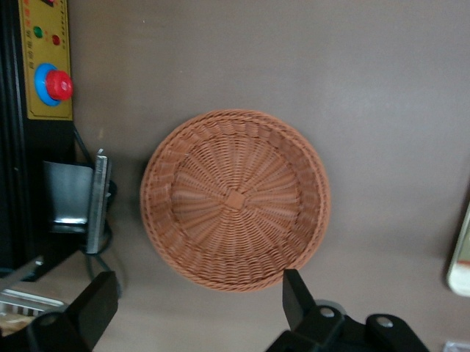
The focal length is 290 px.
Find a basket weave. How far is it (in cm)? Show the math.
Pixel: (236, 190)
Opposite edges: (141, 200), (329, 200)
Span in pixels = 329 - 141 = 188 px
Actual span ≈ 28.9 cm
Distance from the camera = focal length × actual span / span in pixels = 290 × 28.9 / 188 = 44.6 cm
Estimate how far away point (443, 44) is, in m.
0.43
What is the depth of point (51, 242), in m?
0.43
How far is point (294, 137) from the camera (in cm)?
41.7
